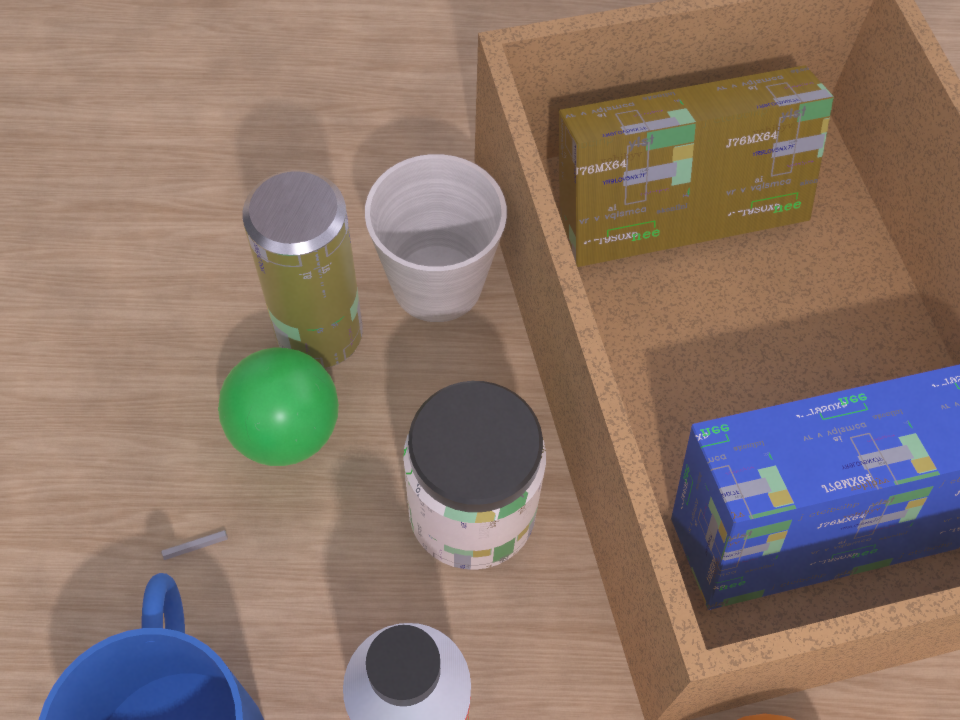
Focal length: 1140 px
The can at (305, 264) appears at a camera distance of 582 millimeters.
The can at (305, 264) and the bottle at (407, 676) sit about 226 millimeters from each other.
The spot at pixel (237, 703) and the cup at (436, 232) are 322 millimeters apart.
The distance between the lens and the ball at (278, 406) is 607 millimeters.
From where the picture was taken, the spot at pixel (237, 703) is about 512 millimeters away.
